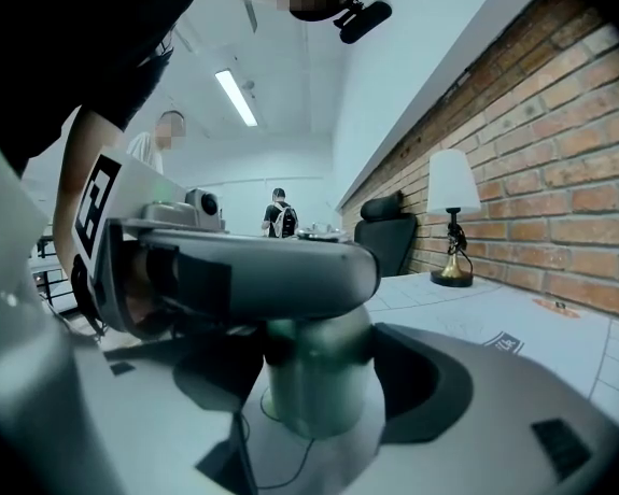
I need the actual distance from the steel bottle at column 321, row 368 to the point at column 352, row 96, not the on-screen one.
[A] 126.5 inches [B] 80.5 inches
B
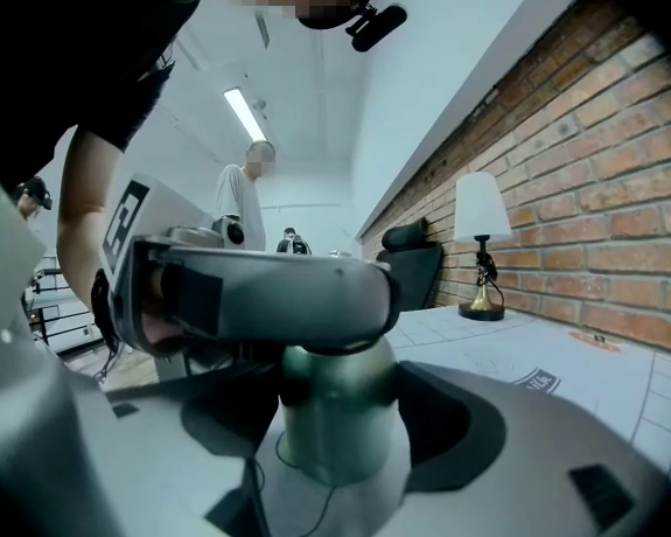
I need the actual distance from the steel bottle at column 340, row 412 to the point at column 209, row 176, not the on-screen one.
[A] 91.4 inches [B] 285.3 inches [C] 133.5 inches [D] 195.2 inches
D
